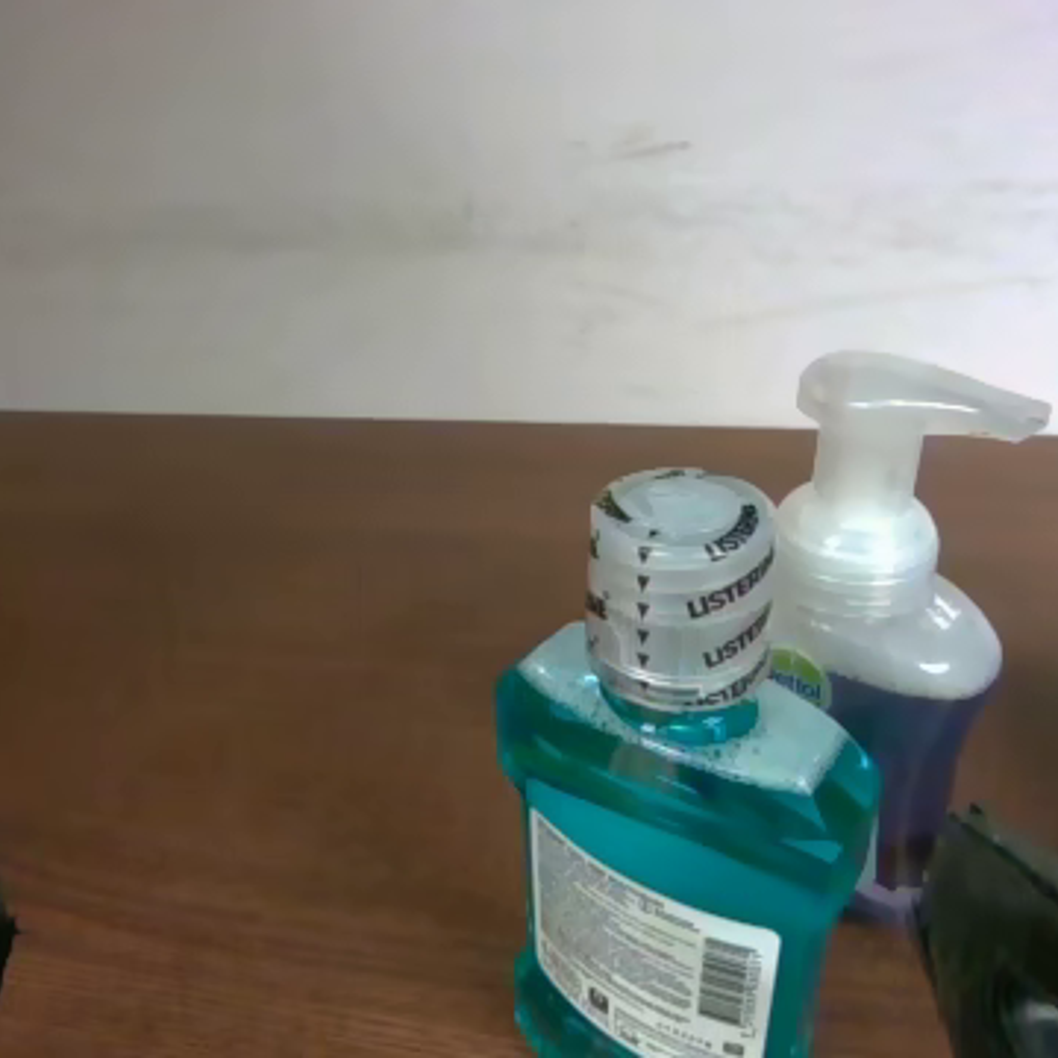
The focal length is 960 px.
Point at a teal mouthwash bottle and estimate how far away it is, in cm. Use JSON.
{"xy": [697, 783], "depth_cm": 16.6}
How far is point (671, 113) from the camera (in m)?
0.53
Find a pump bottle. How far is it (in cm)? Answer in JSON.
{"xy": [889, 650], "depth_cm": 23.8}
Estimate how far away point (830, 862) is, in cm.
16.0
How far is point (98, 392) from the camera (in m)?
0.70
